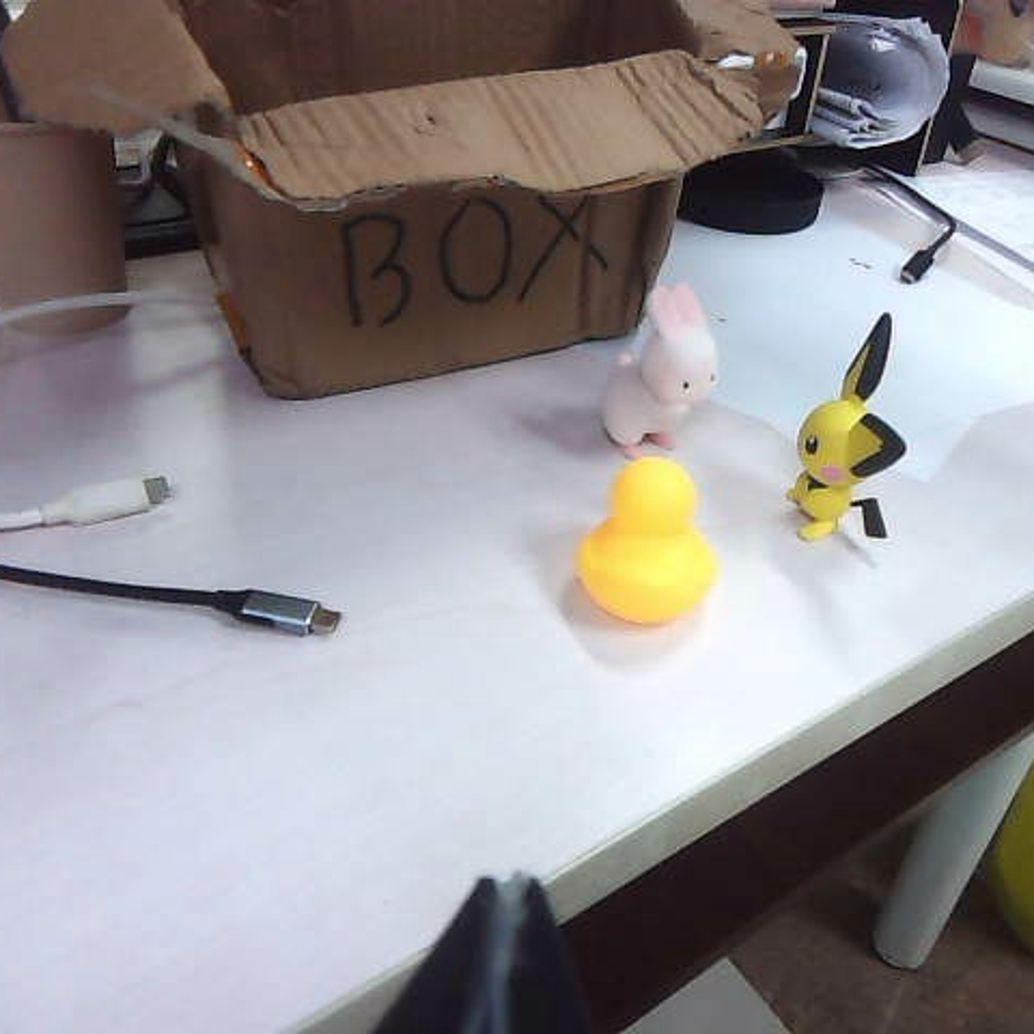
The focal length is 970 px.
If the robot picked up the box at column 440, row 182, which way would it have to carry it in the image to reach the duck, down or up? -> Down
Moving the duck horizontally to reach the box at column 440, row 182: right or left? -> Left
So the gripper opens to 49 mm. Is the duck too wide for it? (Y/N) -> N
